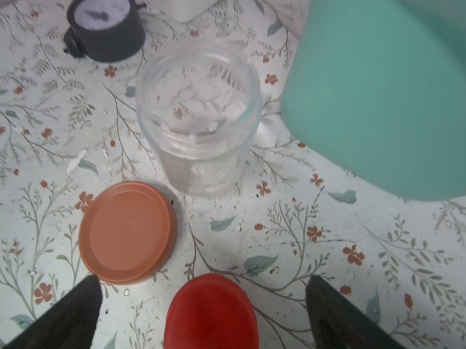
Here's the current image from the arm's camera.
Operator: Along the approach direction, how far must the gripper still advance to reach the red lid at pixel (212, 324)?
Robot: The red lid at pixel (212, 324) lies ahead of the gripper tips, along the gripper axis, by 2.2 cm.
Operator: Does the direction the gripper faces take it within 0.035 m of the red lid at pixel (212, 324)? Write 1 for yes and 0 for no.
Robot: 0
